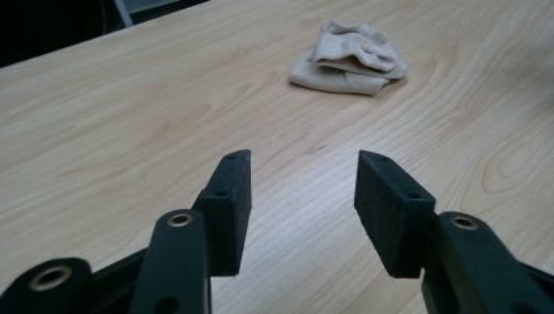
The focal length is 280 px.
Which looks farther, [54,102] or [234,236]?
[54,102]

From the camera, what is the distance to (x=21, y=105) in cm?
29.6

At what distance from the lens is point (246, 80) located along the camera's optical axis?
0.306m

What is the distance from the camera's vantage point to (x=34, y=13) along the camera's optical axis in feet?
3.749

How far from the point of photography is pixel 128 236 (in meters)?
0.193

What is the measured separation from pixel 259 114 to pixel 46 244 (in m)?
0.189

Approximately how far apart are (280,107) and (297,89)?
0.033m

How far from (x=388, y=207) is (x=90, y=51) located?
41.9 cm

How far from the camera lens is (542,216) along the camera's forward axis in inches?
7.32

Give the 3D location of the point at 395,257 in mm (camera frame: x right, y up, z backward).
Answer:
(32, -27, -76)

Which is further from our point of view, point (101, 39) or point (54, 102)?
point (101, 39)

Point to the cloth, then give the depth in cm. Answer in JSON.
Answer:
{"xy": [352, 59], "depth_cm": 27.4}

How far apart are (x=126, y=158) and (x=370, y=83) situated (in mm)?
231

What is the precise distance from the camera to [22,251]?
189 mm

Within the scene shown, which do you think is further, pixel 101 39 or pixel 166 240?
pixel 101 39

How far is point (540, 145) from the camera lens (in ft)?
0.737

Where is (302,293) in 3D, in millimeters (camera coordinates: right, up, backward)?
(16, -80, -164)

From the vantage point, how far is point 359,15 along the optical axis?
0.396 m
